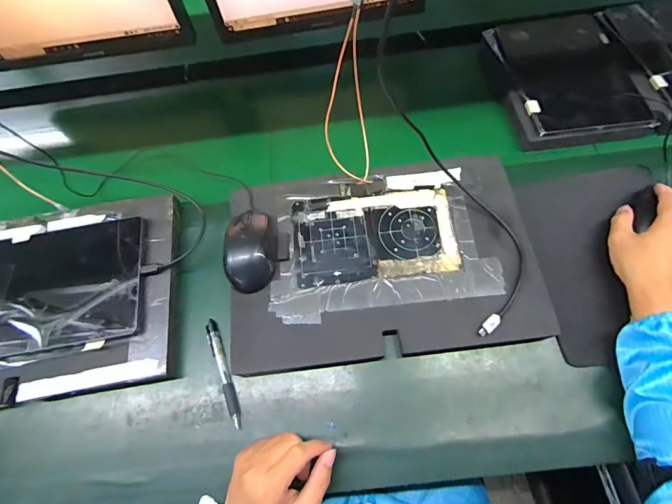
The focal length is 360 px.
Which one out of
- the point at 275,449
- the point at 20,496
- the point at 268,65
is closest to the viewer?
the point at 275,449

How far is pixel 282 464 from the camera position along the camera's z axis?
347 mm

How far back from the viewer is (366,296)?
0.451 metres

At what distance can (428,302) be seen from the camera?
44.2 centimetres

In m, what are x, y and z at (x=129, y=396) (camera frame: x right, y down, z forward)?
(-0.252, 0.176, 0.443)

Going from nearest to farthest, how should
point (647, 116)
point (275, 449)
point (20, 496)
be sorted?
1. point (275, 449)
2. point (20, 496)
3. point (647, 116)

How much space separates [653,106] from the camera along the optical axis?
1.789 feet

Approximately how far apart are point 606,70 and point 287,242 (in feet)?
1.952

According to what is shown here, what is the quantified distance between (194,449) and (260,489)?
0.413 ft

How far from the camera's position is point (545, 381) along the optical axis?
0.422 meters

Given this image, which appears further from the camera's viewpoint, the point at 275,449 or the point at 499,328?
the point at 499,328

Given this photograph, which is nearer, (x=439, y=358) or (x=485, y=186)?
(x=439, y=358)

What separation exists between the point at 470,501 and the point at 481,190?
46.9cm

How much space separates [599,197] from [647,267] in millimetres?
177

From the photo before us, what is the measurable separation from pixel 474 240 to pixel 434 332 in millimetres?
132

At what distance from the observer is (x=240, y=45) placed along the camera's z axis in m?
0.664

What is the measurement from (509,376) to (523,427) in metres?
0.055

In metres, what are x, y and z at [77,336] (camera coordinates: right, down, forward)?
(-0.315, 0.102, 0.442)

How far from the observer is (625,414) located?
0.390 m

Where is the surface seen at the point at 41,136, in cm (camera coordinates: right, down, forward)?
(-54.4, -21.3, 67.1)

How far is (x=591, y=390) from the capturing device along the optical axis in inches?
16.38

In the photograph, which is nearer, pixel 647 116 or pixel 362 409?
pixel 362 409

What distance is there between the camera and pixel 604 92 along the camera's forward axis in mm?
580
